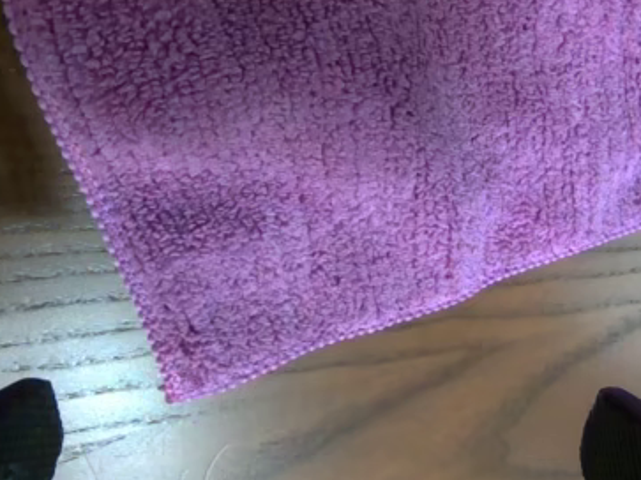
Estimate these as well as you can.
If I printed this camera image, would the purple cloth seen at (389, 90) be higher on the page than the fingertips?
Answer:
Yes.
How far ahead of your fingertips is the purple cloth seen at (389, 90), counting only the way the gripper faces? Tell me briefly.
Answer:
65 mm more.
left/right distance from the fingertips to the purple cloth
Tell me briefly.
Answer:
That's 18 mm to the right.
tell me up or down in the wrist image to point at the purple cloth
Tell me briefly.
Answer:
The gripper should go up.
